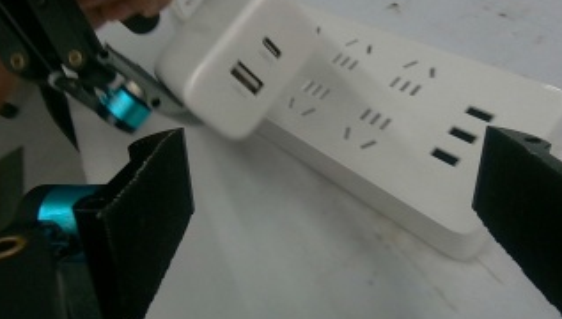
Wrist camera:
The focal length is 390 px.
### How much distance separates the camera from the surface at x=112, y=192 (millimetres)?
approx. 79mm

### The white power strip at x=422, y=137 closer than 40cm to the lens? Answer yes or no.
yes

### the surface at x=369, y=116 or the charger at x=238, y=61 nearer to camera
the charger at x=238, y=61

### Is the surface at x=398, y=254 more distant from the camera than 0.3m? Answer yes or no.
no

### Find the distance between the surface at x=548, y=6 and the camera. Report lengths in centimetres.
approx. 23.4cm

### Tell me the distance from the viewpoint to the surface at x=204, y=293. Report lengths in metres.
approx. 0.203m

